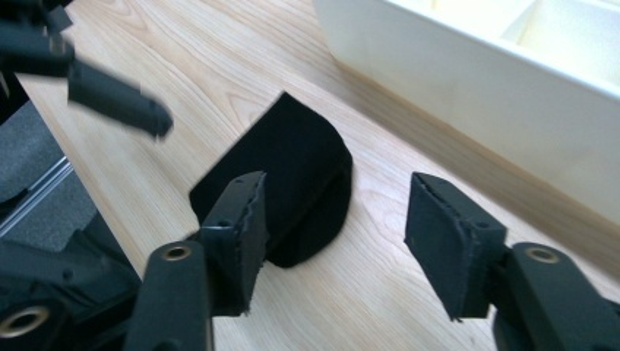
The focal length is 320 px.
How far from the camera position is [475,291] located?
0.07m

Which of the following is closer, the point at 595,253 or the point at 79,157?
the point at 595,253

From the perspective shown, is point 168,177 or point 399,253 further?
point 168,177

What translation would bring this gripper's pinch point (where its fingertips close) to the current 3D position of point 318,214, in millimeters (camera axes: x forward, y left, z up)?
(71, 4, -16)

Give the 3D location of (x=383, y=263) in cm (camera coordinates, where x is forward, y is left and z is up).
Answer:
(16.7, -3.9, -4.7)

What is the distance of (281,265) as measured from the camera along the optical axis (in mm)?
178

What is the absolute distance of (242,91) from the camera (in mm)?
240

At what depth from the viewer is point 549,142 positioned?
0.13 metres

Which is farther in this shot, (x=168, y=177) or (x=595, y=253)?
(x=168, y=177)

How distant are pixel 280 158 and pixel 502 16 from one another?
0.505ft

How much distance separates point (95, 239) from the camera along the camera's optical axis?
0.843 feet

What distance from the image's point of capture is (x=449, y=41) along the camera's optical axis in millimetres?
129

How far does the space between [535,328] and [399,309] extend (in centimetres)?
11.3

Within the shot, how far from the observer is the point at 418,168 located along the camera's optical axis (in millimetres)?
182

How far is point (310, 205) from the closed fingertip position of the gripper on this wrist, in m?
0.07

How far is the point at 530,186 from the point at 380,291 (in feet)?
0.31

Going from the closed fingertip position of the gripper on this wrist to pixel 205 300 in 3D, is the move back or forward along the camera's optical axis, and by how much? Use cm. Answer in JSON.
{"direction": "back", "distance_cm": 5.8}

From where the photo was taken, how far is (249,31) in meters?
0.27

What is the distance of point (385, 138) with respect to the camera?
0.20 meters

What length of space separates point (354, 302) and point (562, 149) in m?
0.12

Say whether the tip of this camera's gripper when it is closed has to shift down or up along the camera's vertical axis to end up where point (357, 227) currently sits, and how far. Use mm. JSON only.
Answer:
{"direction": "down", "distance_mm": 23}

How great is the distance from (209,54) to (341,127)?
0.14 metres

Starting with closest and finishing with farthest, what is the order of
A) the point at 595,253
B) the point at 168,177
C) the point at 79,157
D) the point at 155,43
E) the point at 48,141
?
the point at 595,253 < the point at 168,177 < the point at 79,157 < the point at 155,43 < the point at 48,141

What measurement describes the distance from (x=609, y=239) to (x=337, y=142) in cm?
13.9

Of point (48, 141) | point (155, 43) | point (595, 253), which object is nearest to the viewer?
point (595, 253)

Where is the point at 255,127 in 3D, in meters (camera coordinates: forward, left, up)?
(0.218, 0.037, 0.032)

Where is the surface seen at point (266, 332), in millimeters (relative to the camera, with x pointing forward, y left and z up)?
(166, 22, -82)
